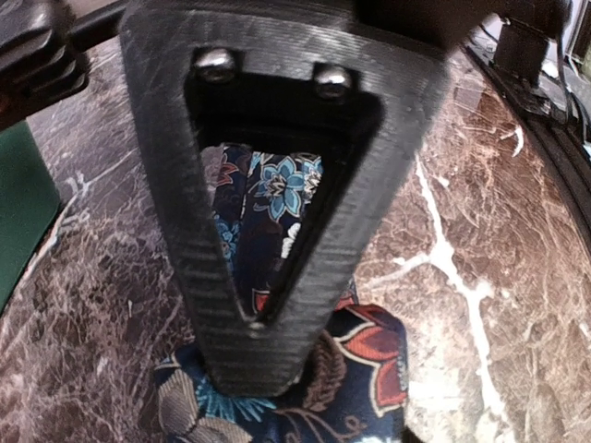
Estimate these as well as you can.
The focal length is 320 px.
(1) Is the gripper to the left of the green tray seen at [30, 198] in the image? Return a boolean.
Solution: false
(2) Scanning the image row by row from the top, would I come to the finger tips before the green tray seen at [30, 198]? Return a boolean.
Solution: False.
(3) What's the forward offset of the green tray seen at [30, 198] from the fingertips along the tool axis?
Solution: The gripper's remaining advance to be level with the green tray seen at [30, 198] is 2.6in.
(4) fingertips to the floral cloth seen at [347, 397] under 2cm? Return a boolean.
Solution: false
